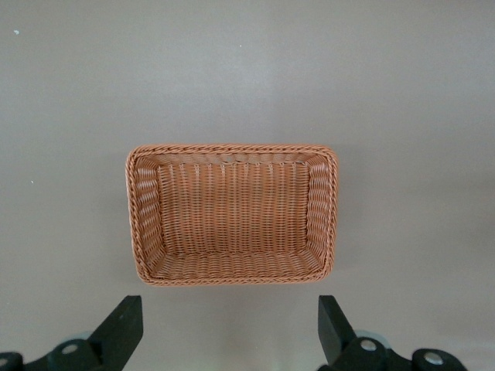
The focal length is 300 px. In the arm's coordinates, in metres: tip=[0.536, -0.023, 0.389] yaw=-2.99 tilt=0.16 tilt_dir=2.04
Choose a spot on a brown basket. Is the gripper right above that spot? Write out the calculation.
Brown basket: at (222, 214)
Spot straight below the gripper: (233, 173)
Gap right in the image ~ -0.023 m
Gap up in the image ~ -0.076 m
Image right, in the arm's axes = (cos(yaw), sin(yaw)) = (cos(-2.99), sin(-2.99)) = (-0.989, -0.151)
Image up, in the arm's axes = (-sin(yaw), cos(yaw)) = (0.151, -0.989)
Move = gap right * image right + gap up * image up = -0.023 * (-0.989, -0.151) + (-0.076) * (0.151, -0.989) = (0.011, 0.079) m
Target = tip + move = (0.536, -0.023) + (0.011, 0.079) = (0.547, 0.056) m
Length of the move = sqrt(0.011**2 + 0.079**2) = 0.080 m
Lined up (within 0.02 m)? 0.080 >= 0.02, so no
